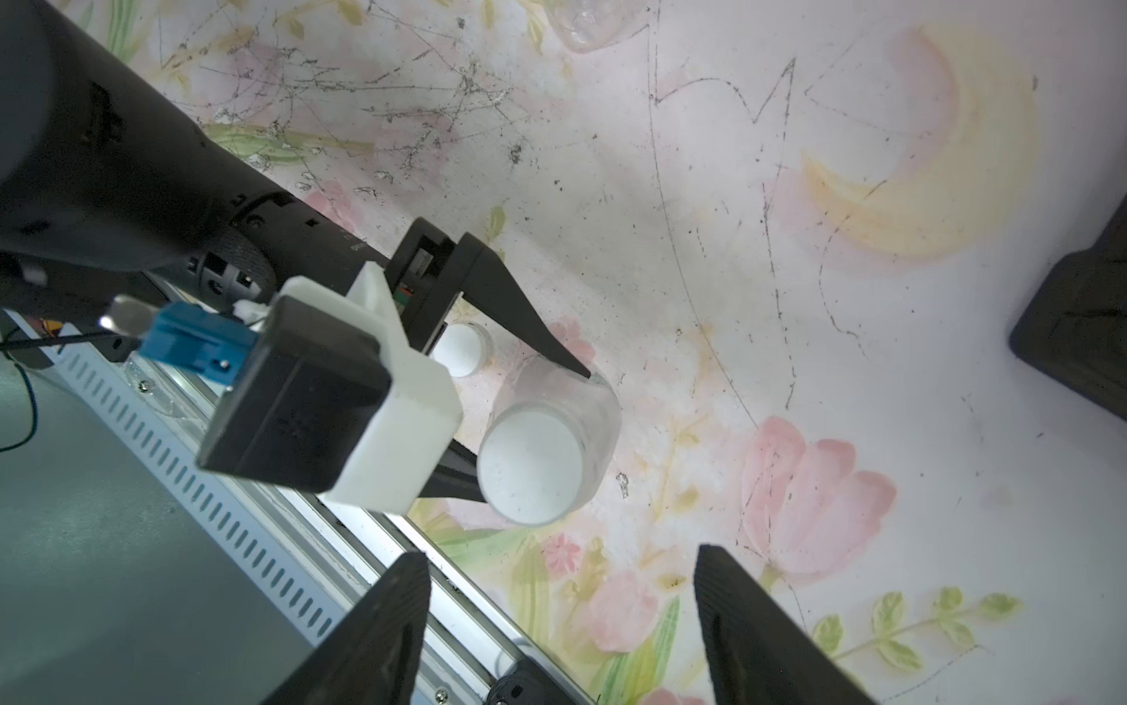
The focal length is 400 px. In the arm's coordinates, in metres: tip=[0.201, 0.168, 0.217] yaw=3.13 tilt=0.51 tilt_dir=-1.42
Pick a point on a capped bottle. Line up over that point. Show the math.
Capped bottle: at (549, 445)
Spot straight below the gripper: (571, 507)
Offset right in the picture ≈ -0.007 m
Offset up in the picture ≈ 0.019 m
Picture right, in the arm's axes = (cos(yaw), sin(yaw)) = (cos(3.13), sin(3.13)) = (-1.000, 0.012)
Picture up, in the arm's axes = (-sin(yaw), cos(yaw)) = (-0.012, -1.000)
Move = offset right * picture right + offset up * picture up = -0.007 * (-1.000, 0.012) + 0.019 * (-0.012, -1.000) = (0.007, -0.019) m
Goal = tip + move = (0.201, 0.168) + (0.007, -0.019) = (0.208, 0.149) m
Length of the move = sqrt(0.007^2 + (-0.019)^2) = 0.02025 m
Lined up to begin with (within 0.02 m)? 0.02025 >= 0.02, so no
